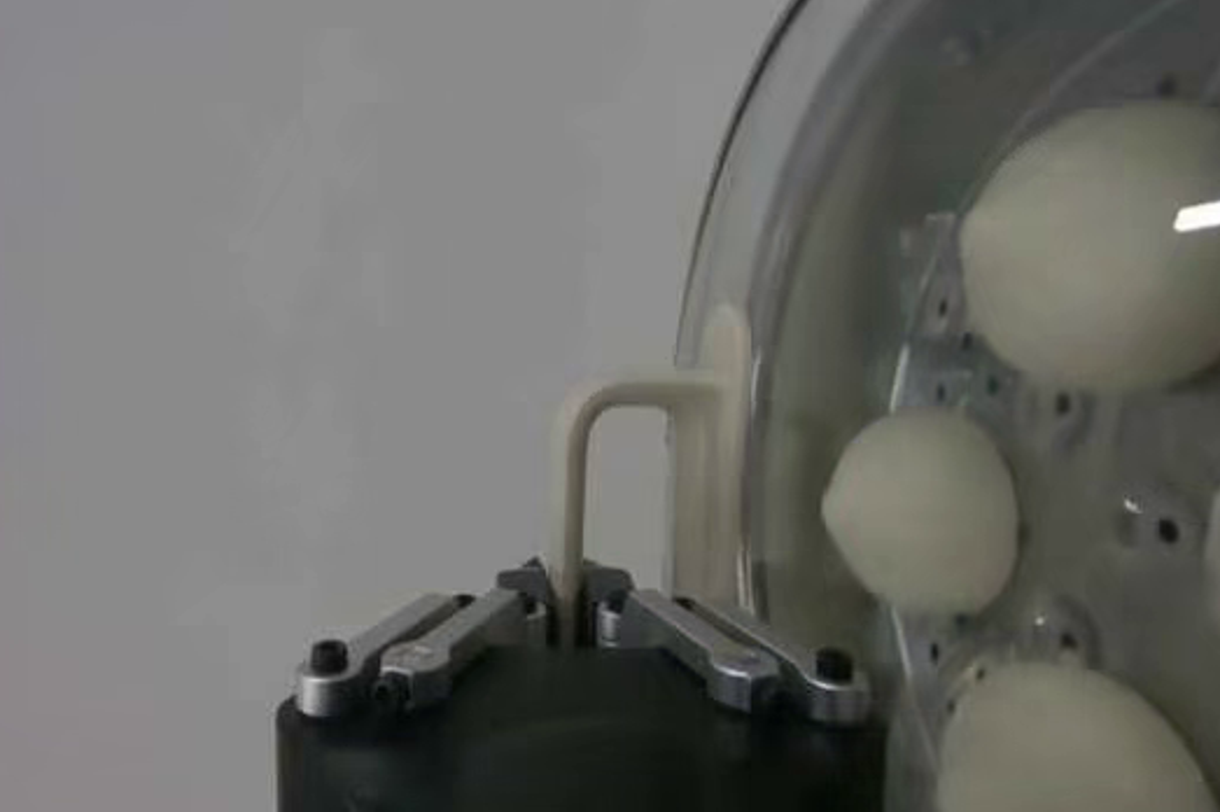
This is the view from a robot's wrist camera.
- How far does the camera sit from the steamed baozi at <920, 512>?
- The steamed baozi at <920, 512> sits about 10.5 in away.
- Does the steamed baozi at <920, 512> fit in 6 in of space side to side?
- yep
